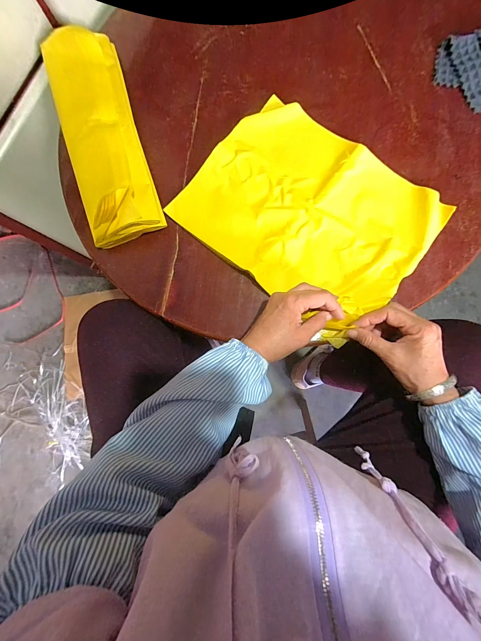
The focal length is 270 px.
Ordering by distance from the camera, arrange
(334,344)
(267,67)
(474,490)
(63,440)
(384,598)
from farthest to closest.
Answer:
(63,440)
(267,67)
(334,344)
(474,490)
(384,598)

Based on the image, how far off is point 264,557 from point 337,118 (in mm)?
554

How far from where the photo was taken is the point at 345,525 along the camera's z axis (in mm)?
178

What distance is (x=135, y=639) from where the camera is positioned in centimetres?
12.5

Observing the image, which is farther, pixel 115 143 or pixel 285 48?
pixel 285 48

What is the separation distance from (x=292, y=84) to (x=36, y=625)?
0.666 m

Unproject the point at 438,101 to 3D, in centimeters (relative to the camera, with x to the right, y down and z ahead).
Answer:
(30.7, -33.9, 41.4)

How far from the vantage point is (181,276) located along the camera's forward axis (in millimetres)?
416

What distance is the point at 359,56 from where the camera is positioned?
17.28 inches

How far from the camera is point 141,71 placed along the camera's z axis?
468 millimetres

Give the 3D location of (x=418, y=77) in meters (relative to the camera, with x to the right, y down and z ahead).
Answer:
(0.282, -0.384, 0.424)

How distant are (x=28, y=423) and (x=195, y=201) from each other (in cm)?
98.6

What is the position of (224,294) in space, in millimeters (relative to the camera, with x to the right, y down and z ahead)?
(-24, -40, 410)

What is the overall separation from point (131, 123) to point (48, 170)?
274 millimetres

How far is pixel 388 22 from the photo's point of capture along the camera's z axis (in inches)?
17.28

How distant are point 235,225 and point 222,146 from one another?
0.131 metres

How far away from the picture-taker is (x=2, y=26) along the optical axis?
41.7 cm

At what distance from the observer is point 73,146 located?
0.413m

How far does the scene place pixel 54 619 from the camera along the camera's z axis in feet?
0.504

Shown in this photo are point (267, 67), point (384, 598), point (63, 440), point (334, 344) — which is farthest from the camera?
point (63, 440)

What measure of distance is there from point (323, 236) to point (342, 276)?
6.7cm

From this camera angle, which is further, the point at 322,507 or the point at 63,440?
the point at 63,440

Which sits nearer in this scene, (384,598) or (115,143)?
(384,598)
